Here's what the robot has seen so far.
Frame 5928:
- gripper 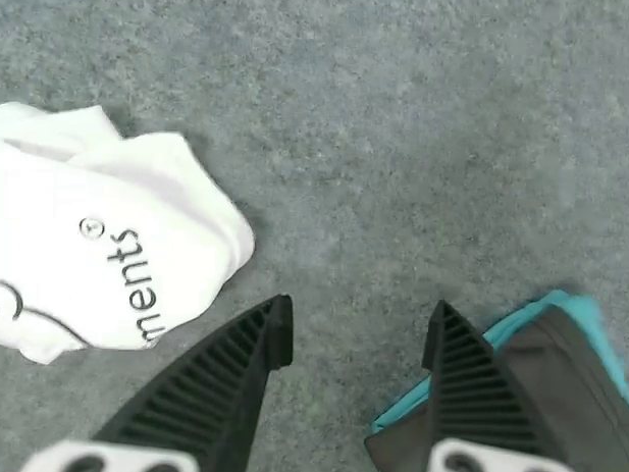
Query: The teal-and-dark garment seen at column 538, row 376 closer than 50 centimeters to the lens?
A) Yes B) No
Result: A)
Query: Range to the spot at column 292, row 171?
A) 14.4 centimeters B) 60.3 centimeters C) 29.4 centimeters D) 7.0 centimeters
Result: C)
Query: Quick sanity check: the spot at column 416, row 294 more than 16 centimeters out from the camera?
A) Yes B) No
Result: A)
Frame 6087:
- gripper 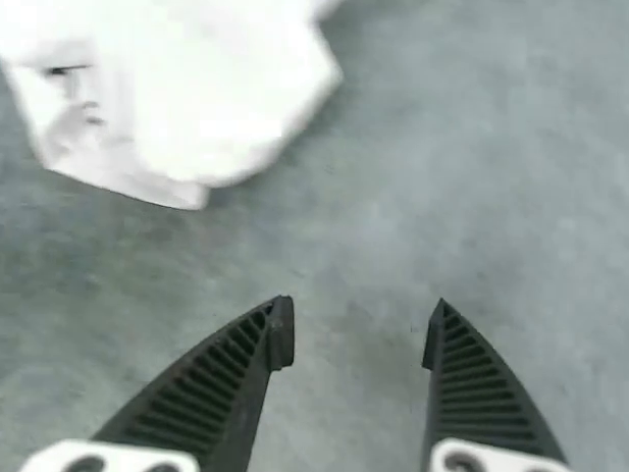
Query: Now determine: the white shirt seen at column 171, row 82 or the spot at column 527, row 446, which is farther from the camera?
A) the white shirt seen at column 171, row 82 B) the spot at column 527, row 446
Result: A)
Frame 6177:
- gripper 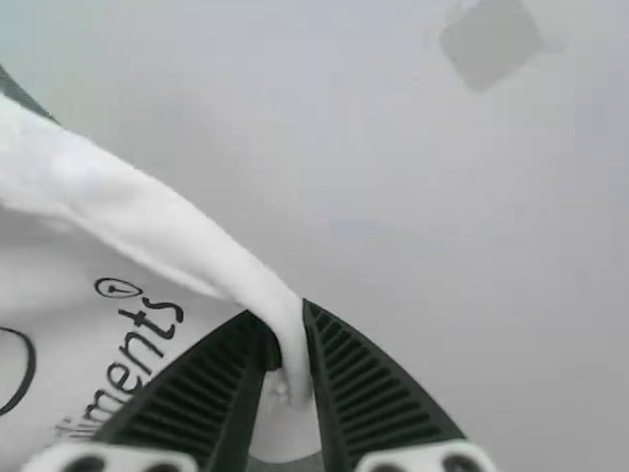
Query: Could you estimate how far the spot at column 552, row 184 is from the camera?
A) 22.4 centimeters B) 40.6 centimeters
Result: B)
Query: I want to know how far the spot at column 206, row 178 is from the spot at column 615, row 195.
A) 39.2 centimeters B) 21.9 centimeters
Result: A)
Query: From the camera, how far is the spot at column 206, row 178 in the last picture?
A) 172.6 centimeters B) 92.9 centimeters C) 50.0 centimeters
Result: C)
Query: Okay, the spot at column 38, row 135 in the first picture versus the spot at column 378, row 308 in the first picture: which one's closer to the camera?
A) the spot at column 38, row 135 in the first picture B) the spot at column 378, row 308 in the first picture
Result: A)
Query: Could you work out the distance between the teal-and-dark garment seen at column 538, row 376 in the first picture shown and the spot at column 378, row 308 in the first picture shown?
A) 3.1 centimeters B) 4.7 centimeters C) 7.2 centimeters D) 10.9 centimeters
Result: D)
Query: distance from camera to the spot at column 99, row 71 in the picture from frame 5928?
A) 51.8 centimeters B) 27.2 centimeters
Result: B)
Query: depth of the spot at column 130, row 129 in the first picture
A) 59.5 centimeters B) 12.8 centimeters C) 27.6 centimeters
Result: C)
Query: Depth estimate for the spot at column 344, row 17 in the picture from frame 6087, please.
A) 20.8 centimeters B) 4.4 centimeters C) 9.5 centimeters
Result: A)
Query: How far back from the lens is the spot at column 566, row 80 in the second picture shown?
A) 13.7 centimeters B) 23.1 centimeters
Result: B)
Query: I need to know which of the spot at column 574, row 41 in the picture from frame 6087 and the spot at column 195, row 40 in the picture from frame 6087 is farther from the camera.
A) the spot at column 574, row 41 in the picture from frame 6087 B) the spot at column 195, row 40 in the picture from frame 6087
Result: A)
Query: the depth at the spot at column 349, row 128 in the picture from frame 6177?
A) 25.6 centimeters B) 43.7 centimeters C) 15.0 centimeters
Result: B)
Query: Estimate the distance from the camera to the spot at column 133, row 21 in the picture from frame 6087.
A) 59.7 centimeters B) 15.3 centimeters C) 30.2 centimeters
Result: B)
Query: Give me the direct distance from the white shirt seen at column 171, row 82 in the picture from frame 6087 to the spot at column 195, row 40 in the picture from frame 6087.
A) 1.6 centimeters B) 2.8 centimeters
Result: A)
